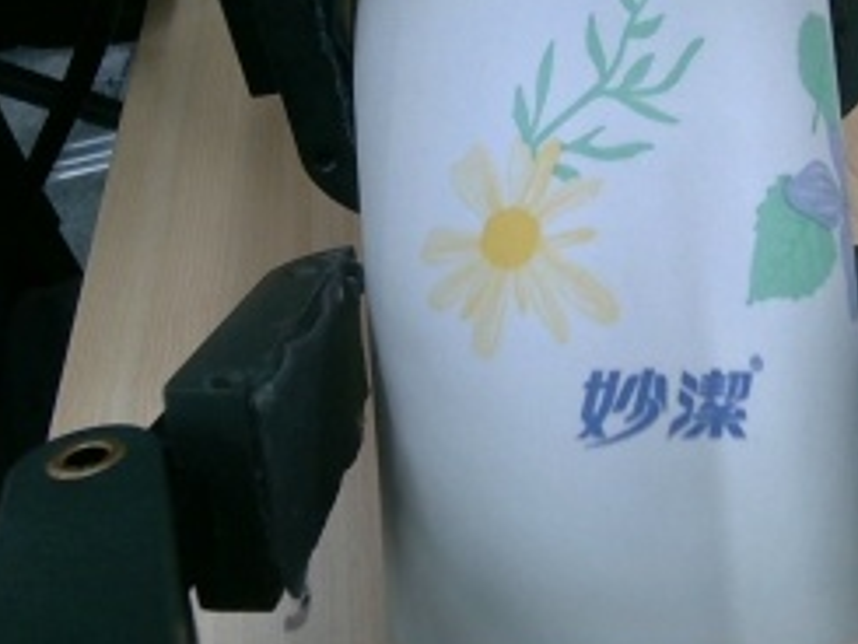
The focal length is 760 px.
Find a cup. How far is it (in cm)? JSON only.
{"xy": [600, 274], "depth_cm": 6.7}
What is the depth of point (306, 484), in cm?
7.4
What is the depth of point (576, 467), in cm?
6.7
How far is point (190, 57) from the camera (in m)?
0.320
